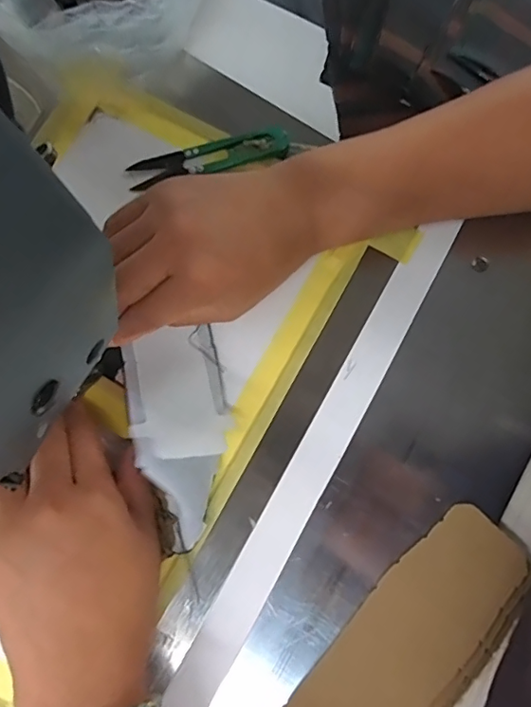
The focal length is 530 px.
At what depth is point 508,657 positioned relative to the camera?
225 millimetres

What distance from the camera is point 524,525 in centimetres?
30.3

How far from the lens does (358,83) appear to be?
328mm

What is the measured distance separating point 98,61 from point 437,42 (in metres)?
0.214

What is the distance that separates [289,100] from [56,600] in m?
0.321

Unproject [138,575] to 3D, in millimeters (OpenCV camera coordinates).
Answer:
(-62, 108, 257)

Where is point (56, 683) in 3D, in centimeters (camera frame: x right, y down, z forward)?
(-9.0, 14.3, 22.8)

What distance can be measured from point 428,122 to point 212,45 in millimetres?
173

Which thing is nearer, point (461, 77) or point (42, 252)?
point (42, 252)

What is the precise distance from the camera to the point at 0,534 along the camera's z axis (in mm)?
241

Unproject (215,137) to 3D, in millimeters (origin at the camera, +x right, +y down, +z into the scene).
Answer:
(-33, -144, 356)

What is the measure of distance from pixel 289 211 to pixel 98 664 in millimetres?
240

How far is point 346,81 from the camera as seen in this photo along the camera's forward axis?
1.075 feet

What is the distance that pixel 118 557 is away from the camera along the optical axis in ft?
0.815

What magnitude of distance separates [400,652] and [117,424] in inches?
7.91

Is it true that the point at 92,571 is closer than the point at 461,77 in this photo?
Yes

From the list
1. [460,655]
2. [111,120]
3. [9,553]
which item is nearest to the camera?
[9,553]

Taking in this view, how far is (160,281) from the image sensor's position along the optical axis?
0.277 meters

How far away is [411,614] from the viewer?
11.15 inches

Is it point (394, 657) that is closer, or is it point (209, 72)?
point (394, 657)

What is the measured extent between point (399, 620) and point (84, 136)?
0.356 m

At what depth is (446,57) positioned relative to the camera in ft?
1.083

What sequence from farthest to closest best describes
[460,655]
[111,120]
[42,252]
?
[111,120] → [460,655] → [42,252]
